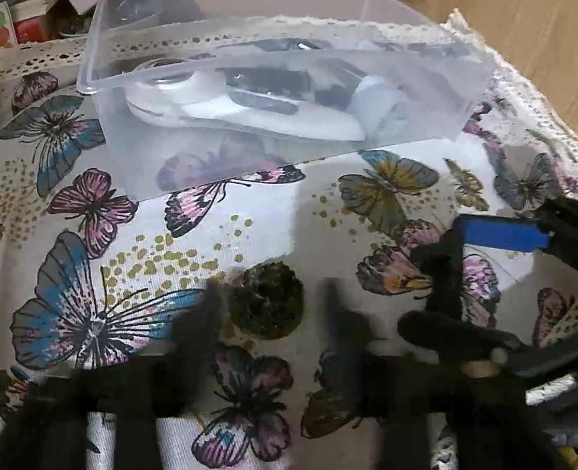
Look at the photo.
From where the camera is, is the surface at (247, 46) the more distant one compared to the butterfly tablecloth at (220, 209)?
yes
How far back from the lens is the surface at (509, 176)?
about 21.9 cm
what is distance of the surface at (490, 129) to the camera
about 25.5 cm
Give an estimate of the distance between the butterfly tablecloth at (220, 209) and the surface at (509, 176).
about 23.3 cm
